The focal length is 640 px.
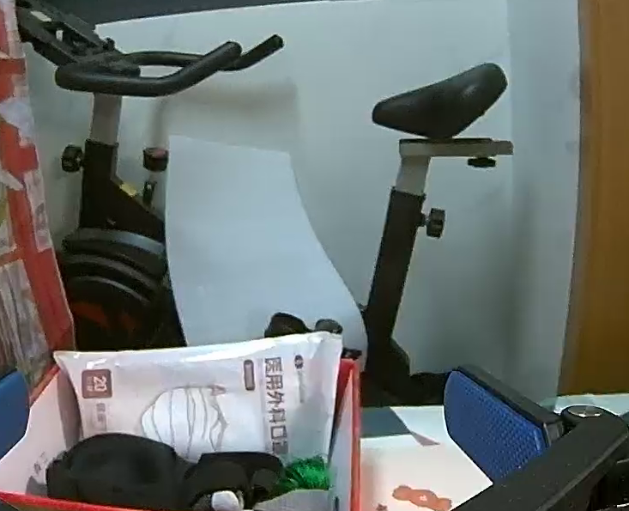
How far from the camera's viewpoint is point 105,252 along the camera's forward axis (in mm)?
1187

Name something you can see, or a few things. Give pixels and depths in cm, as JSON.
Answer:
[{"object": "black cloth", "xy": [117, 466], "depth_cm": 54.2}, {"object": "exercise bike", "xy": [104, 189], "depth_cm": 116.2}]

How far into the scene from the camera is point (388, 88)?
1316mm

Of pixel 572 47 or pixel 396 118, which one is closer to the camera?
pixel 572 47

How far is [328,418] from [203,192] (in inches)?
27.85

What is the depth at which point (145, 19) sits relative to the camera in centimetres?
134.1

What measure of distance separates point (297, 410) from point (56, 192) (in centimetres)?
82.0

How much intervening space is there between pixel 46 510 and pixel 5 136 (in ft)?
2.36

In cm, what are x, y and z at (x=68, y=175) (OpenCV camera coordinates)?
(-47.9, -15.4, 118.2)

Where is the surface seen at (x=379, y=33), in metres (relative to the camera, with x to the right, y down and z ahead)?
(0.143, -0.460, 1.281)

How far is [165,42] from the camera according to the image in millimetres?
1343

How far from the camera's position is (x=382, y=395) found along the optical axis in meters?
1.28

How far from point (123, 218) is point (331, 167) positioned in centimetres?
46.0

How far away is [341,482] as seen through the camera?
0.48 metres

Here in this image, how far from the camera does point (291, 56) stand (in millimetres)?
1317

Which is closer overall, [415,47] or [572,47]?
[572,47]

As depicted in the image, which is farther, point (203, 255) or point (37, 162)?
point (203, 255)

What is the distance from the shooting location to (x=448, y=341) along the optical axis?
149.2 cm
